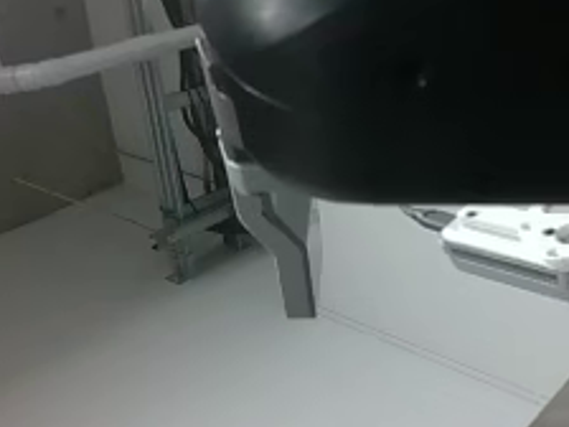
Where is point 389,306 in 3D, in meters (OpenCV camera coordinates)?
(0.255, 0.226, 1.857)

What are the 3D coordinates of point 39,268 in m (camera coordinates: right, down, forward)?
(-0.726, 0.167, 2.445)

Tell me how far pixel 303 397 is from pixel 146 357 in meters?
0.440

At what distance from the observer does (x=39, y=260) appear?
249.1 cm

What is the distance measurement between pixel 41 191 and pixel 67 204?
10.4 cm

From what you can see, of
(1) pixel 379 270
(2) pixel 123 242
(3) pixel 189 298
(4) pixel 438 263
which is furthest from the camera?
(2) pixel 123 242

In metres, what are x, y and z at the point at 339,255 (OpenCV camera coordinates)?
(0.134, 0.104, 1.910)

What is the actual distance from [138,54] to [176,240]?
1.648ft

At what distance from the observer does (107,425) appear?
1.752m

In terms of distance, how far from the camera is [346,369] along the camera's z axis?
1.833m

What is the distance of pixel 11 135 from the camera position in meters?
2.632

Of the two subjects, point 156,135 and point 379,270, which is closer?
point 379,270

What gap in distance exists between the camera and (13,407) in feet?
6.067

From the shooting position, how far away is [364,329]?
196.0cm

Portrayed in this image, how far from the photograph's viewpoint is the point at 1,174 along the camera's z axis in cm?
264.0

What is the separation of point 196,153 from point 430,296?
0.895m

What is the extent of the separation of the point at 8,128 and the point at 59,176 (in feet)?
0.792

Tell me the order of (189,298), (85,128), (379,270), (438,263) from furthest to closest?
(85,128), (189,298), (379,270), (438,263)

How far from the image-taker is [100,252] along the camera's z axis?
2.488 meters

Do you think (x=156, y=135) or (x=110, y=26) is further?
(x=110, y=26)

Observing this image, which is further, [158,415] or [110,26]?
[110,26]

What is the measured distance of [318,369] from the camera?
6.048 feet

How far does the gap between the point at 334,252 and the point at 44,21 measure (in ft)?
4.267
